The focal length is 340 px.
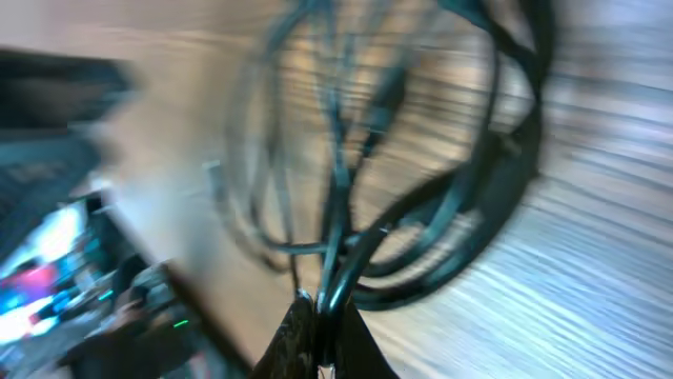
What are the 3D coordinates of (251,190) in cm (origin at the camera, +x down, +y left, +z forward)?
(0.2, 7.3, 30.4)

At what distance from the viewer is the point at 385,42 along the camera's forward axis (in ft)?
0.536

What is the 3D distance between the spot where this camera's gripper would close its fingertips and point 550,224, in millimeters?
94

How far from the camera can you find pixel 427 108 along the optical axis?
0.514 ft

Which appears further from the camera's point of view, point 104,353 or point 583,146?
point 104,353

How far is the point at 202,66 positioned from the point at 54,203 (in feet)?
0.711

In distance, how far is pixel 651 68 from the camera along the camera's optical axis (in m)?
0.100

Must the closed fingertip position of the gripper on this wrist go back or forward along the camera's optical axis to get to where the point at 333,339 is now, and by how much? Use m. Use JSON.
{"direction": "back", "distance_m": 0.022}

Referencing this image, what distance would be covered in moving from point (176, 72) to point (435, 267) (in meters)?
0.331

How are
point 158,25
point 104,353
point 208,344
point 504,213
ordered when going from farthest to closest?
point 208,344, point 104,353, point 158,25, point 504,213

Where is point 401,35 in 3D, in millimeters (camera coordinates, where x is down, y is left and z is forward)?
(-70, -31, 156)

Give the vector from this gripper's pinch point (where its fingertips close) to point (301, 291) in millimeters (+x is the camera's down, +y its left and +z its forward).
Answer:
(52, 27, 193)

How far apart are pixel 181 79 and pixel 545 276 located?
36.1 centimetres

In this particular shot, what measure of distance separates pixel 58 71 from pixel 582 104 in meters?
0.225

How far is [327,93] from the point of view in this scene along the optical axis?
7.95 inches

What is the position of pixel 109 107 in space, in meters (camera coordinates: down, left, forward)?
(-0.043, 0.120, 0.182)

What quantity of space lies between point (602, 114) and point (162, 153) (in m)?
0.489

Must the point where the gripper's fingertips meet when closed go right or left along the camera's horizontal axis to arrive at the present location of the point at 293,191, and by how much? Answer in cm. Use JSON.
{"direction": "left", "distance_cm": 3.0}

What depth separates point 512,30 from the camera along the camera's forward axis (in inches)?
4.84

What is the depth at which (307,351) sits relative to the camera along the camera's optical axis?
6.4cm

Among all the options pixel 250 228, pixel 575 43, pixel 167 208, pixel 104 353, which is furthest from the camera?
pixel 167 208

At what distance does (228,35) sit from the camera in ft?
0.868

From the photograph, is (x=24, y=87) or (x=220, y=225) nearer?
(x=24, y=87)

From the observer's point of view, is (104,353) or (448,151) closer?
(448,151)

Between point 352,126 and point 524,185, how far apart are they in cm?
9.4

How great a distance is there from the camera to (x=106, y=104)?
0.180m

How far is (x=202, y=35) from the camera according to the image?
297mm
